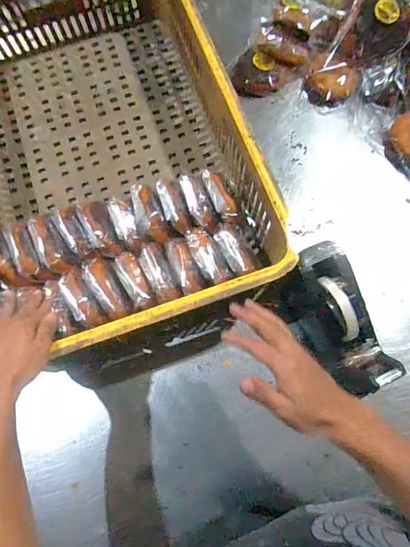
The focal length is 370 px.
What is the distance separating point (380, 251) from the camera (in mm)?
594

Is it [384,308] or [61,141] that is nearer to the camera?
[384,308]

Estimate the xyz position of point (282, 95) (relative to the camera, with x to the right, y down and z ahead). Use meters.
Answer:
(0.140, -0.322, 0.666)

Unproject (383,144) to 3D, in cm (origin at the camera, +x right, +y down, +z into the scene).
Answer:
(30.7, -22.2, 63.4)

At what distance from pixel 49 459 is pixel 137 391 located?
145 mm

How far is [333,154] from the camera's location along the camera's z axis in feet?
2.088

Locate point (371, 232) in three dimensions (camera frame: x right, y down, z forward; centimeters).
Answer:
(27.4, -6.8, 60.6)

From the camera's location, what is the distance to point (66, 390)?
54.0cm

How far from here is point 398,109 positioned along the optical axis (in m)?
0.631

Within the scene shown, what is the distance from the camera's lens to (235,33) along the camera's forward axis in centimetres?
79.4

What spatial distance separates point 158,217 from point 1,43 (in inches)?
18.86

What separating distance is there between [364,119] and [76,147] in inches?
20.00

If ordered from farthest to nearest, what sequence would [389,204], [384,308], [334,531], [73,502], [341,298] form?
1. [389,204]
2. [384,308]
3. [73,502]
4. [341,298]
5. [334,531]

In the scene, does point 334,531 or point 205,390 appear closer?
point 334,531

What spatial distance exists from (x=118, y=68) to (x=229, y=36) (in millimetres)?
271

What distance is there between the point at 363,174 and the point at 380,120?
108mm

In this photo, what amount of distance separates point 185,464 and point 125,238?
328 millimetres

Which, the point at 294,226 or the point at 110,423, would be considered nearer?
the point at 110,423

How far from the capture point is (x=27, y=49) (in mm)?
692

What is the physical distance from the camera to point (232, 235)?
492mm

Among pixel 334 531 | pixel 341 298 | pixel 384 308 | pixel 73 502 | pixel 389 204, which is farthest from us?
pixel 389 204

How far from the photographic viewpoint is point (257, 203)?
0.548m

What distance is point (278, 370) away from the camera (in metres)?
0.340
